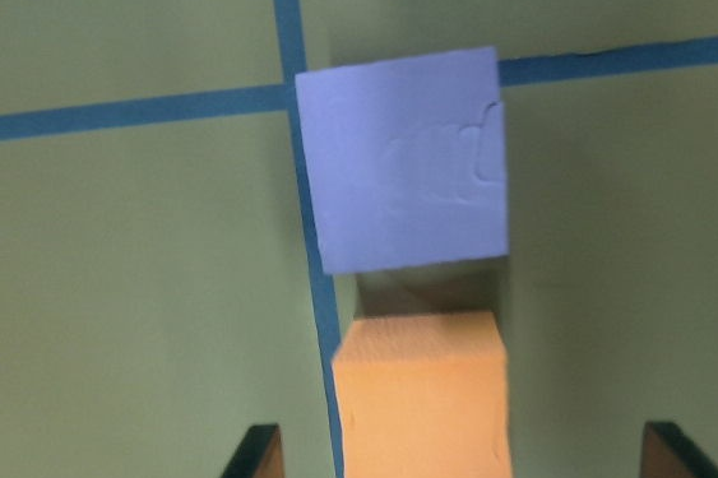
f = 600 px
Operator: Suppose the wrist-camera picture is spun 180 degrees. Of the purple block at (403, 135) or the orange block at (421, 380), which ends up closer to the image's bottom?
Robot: the purple block
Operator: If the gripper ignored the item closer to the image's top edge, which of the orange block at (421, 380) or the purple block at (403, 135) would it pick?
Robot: the orange block
